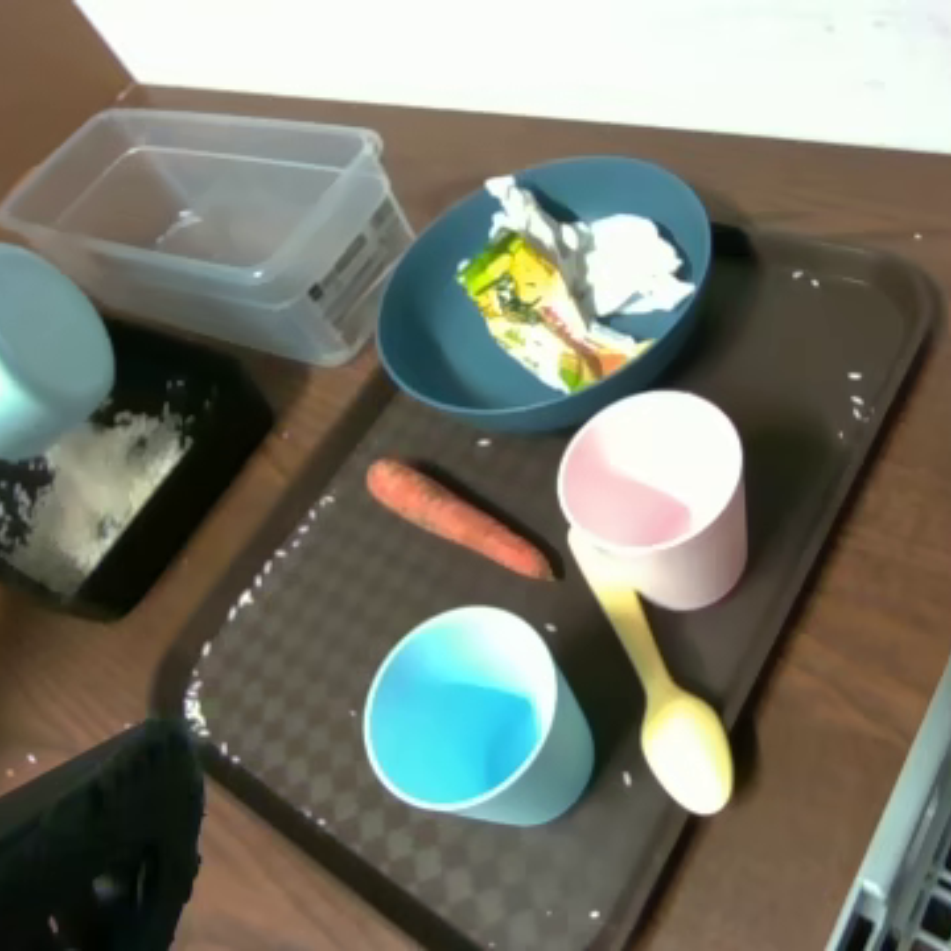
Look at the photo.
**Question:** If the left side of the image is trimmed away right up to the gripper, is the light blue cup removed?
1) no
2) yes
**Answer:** 2

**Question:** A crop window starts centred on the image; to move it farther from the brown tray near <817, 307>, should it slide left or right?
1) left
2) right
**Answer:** 1

